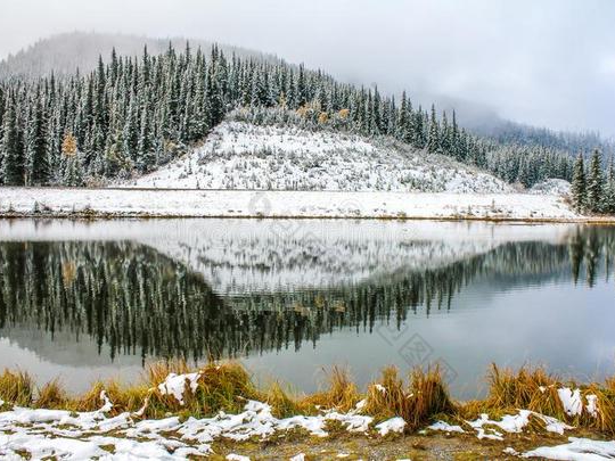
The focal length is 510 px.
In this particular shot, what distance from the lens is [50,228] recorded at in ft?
128

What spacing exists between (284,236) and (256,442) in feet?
106

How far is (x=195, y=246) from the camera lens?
29.7m

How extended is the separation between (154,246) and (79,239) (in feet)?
19.6

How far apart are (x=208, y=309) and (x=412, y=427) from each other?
10009 millimetres

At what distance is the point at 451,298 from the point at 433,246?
1520 cm

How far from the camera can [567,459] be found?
201 inches

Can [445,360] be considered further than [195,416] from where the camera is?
Yes

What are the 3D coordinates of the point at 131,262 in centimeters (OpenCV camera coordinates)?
(-813, 147, 2340)

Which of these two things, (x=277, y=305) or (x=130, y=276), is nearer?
(x=277, y=305)

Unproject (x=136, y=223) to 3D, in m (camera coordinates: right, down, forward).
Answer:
(-15.24, -0.60, 45.04)

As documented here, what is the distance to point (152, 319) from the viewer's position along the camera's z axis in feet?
45.4

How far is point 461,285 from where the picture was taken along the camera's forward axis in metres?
21.0

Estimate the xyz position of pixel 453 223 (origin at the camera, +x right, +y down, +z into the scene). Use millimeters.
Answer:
(15533, -722, 54582)

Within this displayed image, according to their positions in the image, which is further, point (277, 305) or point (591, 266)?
point (591, 266)

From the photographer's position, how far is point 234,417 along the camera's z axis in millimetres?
6231

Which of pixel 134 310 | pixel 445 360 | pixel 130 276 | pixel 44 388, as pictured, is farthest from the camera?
pixel 130 276

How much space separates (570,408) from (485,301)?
12299mm

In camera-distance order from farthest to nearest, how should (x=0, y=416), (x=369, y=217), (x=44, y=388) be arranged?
(x=369, y=217)
(x=44, y=388)
(x=0, y=416)

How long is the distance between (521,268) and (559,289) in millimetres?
5065

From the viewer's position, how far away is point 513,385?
23.0 ft

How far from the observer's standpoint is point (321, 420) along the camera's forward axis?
20.4 feet

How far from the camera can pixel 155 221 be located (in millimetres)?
47939
